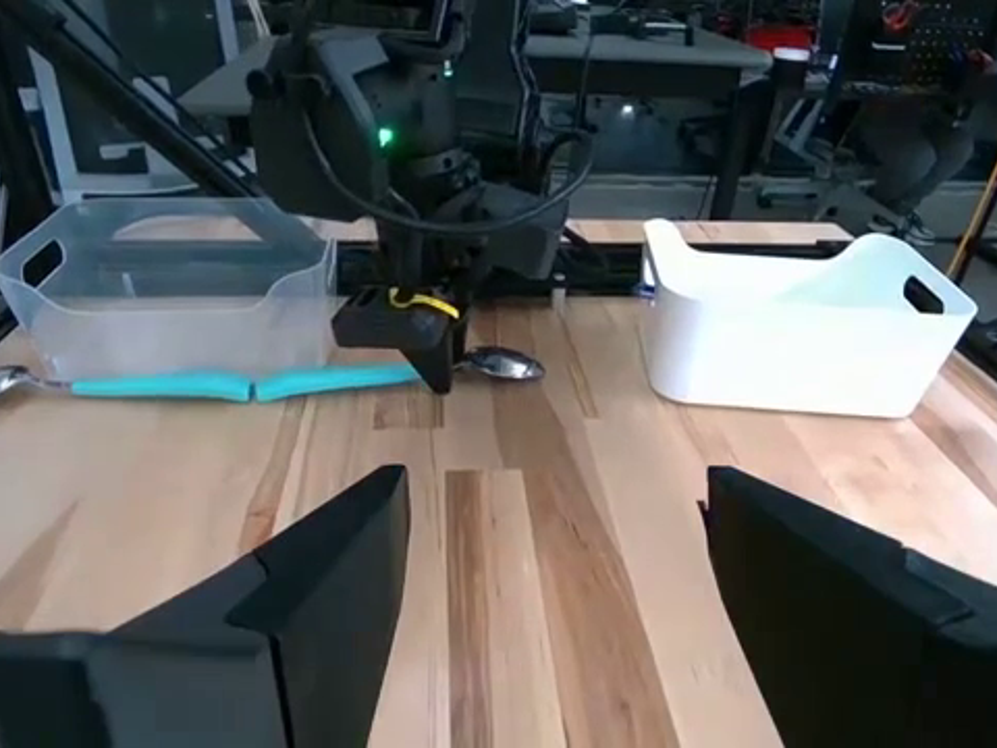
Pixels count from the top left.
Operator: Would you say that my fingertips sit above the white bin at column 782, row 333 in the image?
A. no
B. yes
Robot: A
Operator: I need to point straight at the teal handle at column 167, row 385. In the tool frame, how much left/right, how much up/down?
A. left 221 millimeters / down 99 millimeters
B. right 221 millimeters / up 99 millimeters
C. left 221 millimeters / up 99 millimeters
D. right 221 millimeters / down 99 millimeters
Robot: A
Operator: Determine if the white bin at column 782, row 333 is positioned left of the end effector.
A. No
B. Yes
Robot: A
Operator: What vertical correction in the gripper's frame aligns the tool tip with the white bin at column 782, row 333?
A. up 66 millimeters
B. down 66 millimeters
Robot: B
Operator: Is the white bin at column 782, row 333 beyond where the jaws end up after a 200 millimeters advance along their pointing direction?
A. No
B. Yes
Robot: B
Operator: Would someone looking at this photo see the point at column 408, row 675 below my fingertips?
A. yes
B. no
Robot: A
